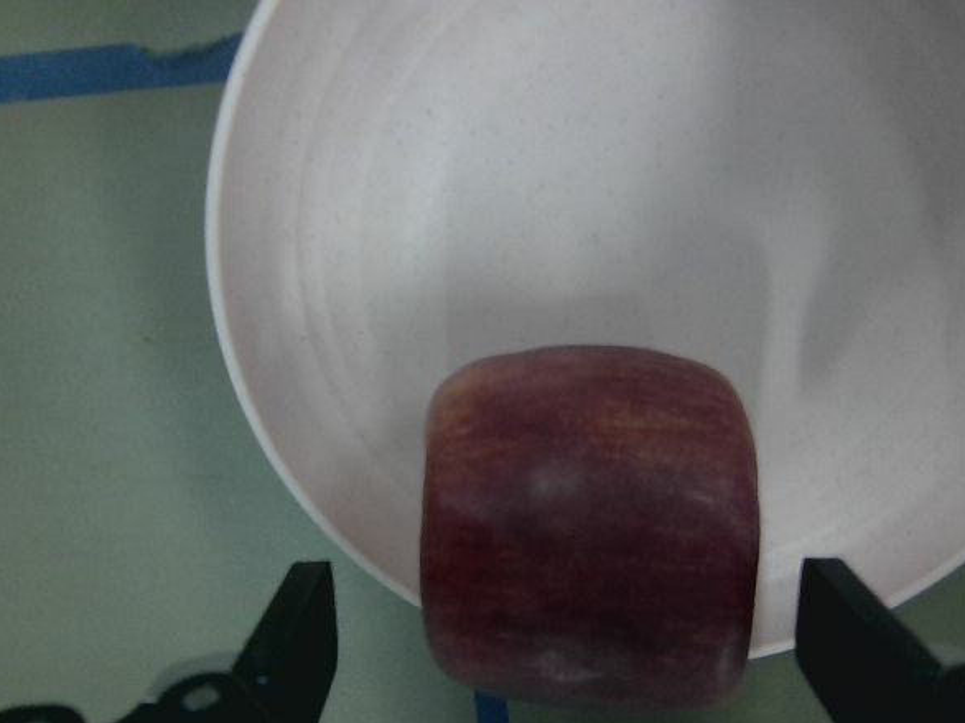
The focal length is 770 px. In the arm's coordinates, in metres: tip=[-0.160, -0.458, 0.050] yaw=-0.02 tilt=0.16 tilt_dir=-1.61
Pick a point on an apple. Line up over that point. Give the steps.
Apple: at (588, 547)
Where the gripper would land: (564, 579)
Offset right in the picture ≈ 0.003 m
Offset up in the picture ≈ 0.022 m
Picture right, in the arm's axes = (cos(yaw), sin(yaw)) = (cos(-0.02), sin(-0.02)) = (1.000, -0.020)
Picture up, in the arm's axes = (-sin(yaw), cos(yaw)) = (0.020, 1.000)
Move = offset right · picture right + offset up · picture up = 0.003 · (1.000, -0.020) + 0.022 · (0.020, 1.000) = (0.003, 0.022) m
Target = tip + move = (-0.160, -0.458) + (0.003, 0.022) = (-0.157, -0.436) m
Length of the move = √(0.003² + 0.022²) = 0.022 m
Lined up already (within 0.02 m)? 0.022 ≥ 0.02, so no
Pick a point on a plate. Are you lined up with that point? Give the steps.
Plate: at (771, 193)
Where the gripper would land: (564, 579)
Offset right in the picture ≈ 0.049 m
Offset up in the picture ≈ 0.071 m
Picture right, in the arm's axes = (cos(yaw), sin(yaw)) = (cos(-0.02), sin(-0.02)) = (1.000, -0.020)
Picture up, in the arm's axes = (-sin(yaw), cos(yaw)) = (0.020, 1.000)
Move = offset right · picture right + offset up · picture up = 0.049 · (1.000, -0.020) + 0.071 · (0.020, 1.000) = (0.050, 0.070) m
Target = tip + move = (-0.160, -0.458) + (0.050, 0.070) = (-0.110, -0.388) m
Length of the move = √(0.050² + 0.070²) = 0.086 m
Lined up (within 0.02 m)? 0.086 ≥ 0.02, so no
